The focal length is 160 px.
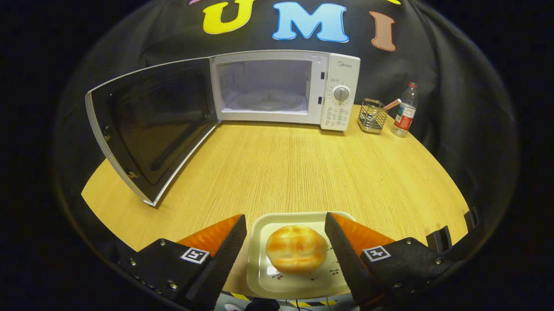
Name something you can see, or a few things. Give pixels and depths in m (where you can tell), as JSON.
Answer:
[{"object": "red label", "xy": [404, 110], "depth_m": 0.358}, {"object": "white box microwave", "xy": [286, 88], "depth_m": 0.413}, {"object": "round golden-brown bun", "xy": [296, 248], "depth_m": 0.129}, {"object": "small wire-mesh holder", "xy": [372, 116]}, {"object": "light wood-grain table", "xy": [282, 168], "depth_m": 0.311}]

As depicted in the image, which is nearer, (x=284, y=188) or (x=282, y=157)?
(x=284, y=188)

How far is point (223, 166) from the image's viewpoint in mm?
318

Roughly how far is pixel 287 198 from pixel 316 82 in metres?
0.32

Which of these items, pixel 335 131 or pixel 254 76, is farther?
pixel 335 131

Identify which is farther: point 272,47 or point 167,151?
point 272,47

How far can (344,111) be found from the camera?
0.36m

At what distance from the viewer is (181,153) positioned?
31.2 centimetres

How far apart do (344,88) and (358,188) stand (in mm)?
257

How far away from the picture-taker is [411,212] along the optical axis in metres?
0.20

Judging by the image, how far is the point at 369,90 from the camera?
602mm

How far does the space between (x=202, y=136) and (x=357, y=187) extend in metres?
0.39

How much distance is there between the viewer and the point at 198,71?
0.30 meters

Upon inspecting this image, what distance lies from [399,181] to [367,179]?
8.5cm

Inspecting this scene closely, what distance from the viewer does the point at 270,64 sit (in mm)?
341

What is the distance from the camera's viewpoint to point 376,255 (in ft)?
0.19

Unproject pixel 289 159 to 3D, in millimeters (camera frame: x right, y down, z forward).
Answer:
(27, 9, 331)

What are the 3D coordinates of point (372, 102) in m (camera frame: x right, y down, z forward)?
(0.336, -0.216, 0.463)
